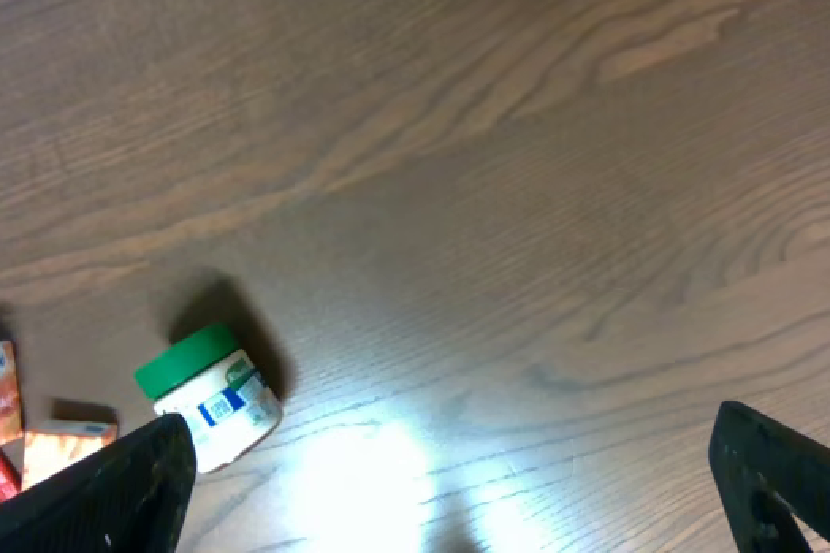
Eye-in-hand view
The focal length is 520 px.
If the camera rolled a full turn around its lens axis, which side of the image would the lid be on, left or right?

left

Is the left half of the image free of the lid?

no

